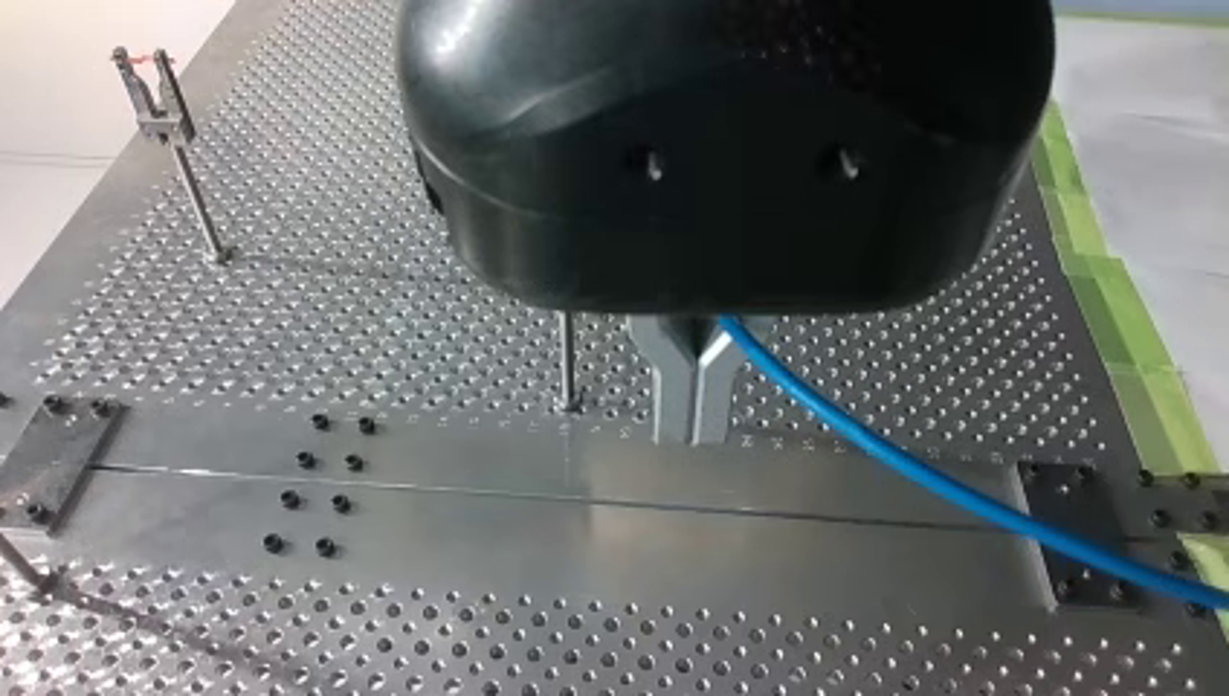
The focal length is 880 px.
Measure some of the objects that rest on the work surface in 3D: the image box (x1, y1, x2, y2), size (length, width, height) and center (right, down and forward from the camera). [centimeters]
- metal post: [557, 310, 580, 412], [2.6, 1.3, 6.1], [-3.0, 1.2, 57.6] cm

